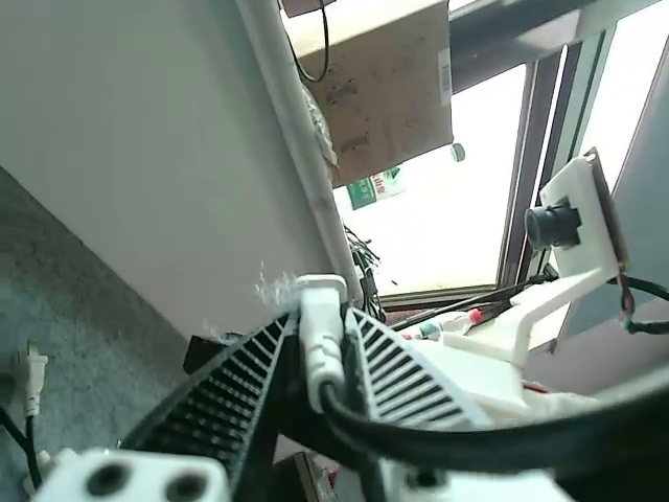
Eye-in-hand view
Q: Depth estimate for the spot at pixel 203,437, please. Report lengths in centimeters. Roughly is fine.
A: 8 centimeters
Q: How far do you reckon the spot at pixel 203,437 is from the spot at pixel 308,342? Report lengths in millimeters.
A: 39 millimeters
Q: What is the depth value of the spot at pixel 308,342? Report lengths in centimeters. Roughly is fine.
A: 12 centimeters
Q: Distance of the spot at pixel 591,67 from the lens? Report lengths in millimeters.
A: 1121 millimeters
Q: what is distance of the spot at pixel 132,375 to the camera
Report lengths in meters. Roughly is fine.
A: 0.50 meters
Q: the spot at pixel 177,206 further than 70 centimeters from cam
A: no
